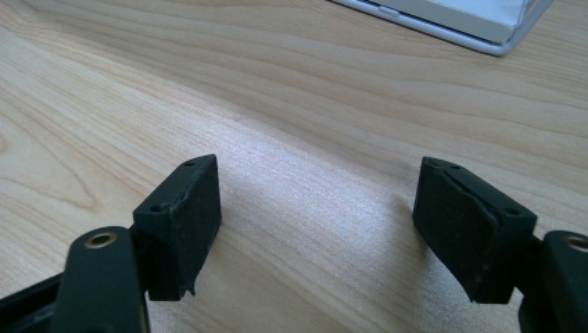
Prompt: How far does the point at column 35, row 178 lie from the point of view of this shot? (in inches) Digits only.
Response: 4.4

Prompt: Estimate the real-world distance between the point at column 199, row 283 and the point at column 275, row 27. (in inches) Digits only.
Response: 4.9

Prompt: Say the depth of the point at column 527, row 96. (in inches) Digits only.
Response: 5.2

